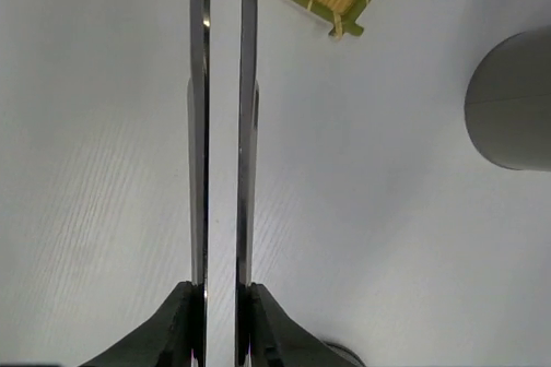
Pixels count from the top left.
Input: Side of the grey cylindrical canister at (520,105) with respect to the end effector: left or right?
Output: right
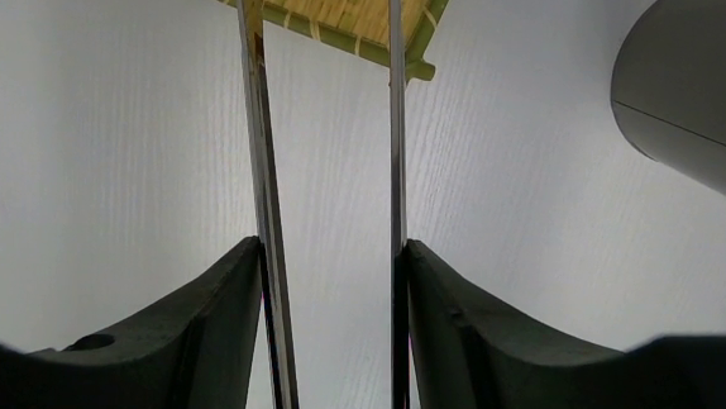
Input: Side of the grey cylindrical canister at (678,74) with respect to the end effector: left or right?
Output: right
